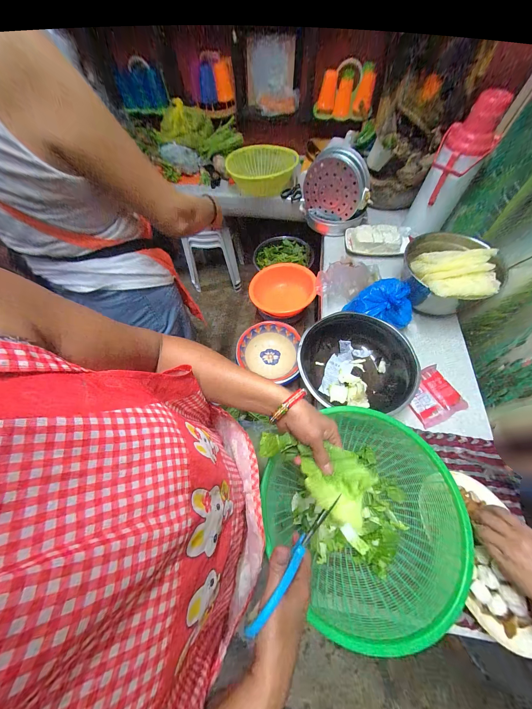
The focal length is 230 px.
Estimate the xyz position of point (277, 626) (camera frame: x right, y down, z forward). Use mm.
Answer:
(11, 280, 241)

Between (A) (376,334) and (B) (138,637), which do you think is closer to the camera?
(B) (138,637)

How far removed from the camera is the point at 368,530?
17.53 inches

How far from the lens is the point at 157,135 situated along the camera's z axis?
3.955 ft

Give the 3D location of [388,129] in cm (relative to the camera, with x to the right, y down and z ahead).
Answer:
(52.6, -96.5, 100.2)

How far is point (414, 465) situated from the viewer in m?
0.49

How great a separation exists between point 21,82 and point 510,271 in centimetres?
101.5

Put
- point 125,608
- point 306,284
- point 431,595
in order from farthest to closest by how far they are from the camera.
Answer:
1. point 306,284
2. point 431,595
3. point 125,608

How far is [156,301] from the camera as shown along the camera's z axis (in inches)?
23.53

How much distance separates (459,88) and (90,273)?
1.12 meters

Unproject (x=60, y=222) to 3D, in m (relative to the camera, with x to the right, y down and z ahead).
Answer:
(-0.352, -0.226, 0.402)

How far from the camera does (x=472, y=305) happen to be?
2.270 ft

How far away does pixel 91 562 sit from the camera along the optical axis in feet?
0.41

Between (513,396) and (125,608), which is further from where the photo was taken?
(513,396)

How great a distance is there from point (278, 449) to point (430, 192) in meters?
0.95

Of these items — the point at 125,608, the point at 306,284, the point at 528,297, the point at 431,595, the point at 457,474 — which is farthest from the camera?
the point at 306,284

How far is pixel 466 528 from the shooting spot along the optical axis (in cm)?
38.9

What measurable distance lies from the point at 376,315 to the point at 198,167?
1.18 metres

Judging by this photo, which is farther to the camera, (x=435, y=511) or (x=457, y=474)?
(x=457, y=474)

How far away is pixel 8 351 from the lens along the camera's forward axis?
0.474 ft

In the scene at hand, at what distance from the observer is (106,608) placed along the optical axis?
0.12m

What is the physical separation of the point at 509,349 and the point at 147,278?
0.92m
